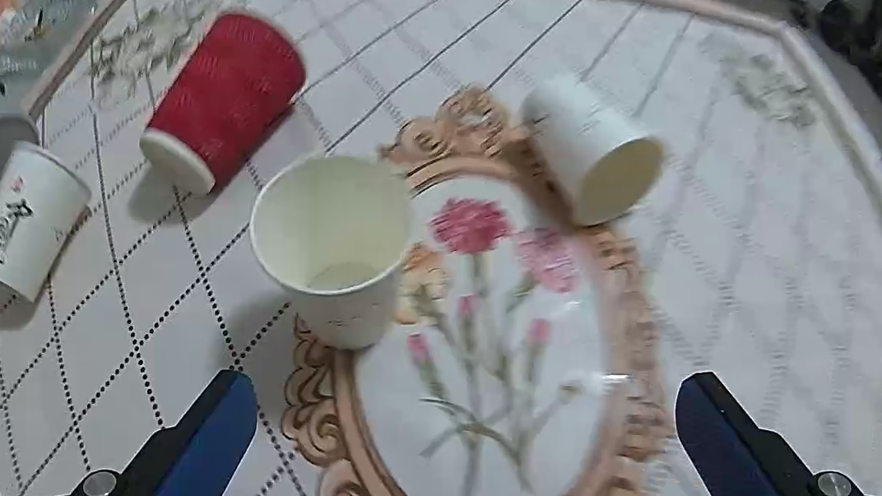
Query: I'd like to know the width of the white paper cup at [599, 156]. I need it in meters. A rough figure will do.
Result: ~0.06m
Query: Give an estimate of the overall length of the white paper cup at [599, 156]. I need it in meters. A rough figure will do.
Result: ~0.10m
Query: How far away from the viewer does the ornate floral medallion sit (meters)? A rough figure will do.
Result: ~0.25m
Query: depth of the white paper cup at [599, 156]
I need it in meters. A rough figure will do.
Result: ~0.29m
